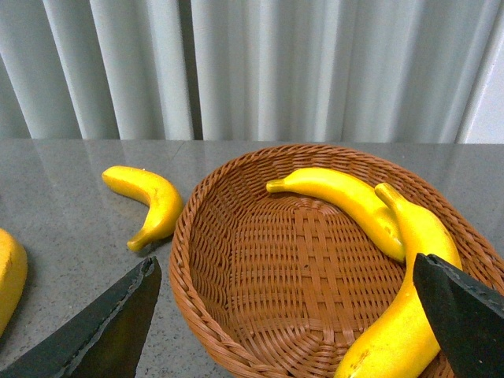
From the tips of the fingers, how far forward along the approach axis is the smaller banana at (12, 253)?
Estimated 14.5 cm.
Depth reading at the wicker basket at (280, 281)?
I'd estimate 28.9 cm.
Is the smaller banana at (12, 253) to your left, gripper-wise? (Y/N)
Y
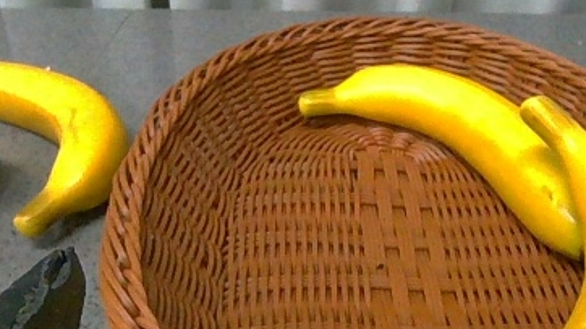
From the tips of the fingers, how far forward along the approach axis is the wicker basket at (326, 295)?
Estimated 13.7 cm.
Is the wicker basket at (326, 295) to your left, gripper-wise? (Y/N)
N
